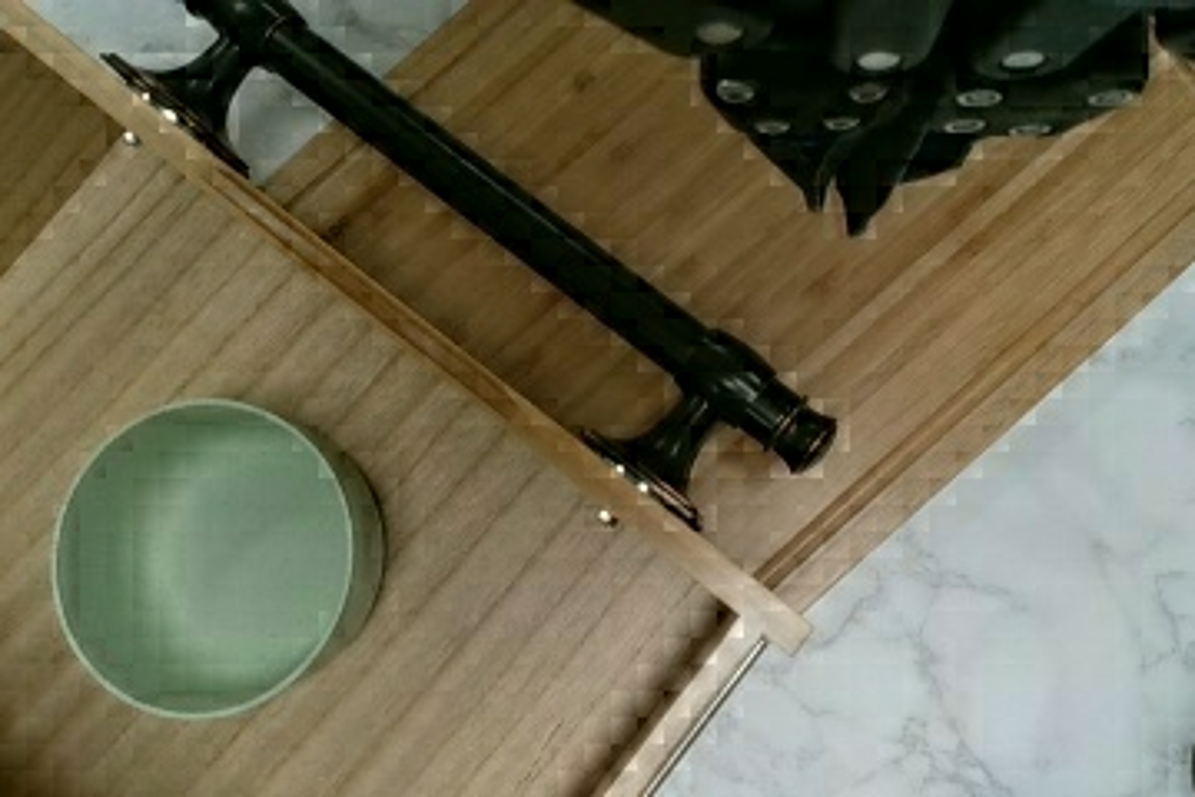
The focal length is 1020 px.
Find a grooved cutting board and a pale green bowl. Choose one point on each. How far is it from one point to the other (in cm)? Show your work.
Grooved cutting board: at (984, 283), depth ~ 42.8 cm
Pale green bowl: at (204, 556), depth ~ 41.1 cm
Gap across the image ~ 33.7 cm
Depth gap = 42.8 - 41.1 = 1.7 cm
Straight-line distance = sqrt(gap across the image**2 + depth gap**2) = sqrt(33.7**2 + 1.7**2) = 33.7 cm
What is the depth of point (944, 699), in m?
0.418
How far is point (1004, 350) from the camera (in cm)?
42.4
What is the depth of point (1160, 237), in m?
0.427
